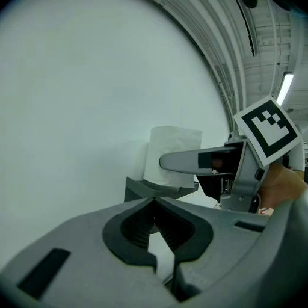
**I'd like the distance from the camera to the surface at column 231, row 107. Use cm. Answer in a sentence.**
In this image, the depth of the surface at column 231, row 107 is roughly 163.5 centimeters.

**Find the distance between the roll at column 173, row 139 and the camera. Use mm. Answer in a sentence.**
The distance from the camera to the roll at column 173, row 139 is 142 millimeters.

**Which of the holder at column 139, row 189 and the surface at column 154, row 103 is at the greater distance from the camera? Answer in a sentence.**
Between the surface at column 154, row 103 and the holder at column 139, row 189, the one that lies farther from the camera is the surface at column 154, row 103.

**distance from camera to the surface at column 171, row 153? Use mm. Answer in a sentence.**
The camera is separated from the surface at column 171, row 153 by 129 millimeters.

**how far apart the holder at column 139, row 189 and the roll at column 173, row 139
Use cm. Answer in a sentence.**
The holder at column 139, row 189 and the roll at column 173, row 139 are 10.0 centimeters apart.

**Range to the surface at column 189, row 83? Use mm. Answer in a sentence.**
The surface at column 189, row 83 lies at roughly 408 millimeters from the camera.

